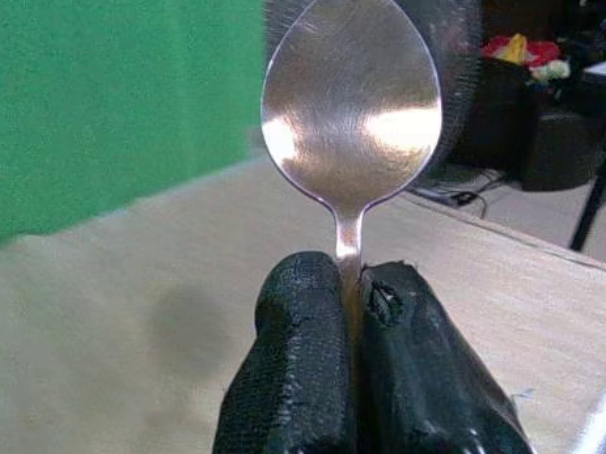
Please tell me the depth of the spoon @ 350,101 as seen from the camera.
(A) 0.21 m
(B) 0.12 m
(B) 0.12 m
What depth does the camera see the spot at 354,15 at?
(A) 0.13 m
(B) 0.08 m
(A) 0.13 m
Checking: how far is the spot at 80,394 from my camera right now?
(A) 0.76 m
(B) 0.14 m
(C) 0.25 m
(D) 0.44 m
(C) 0.25 m
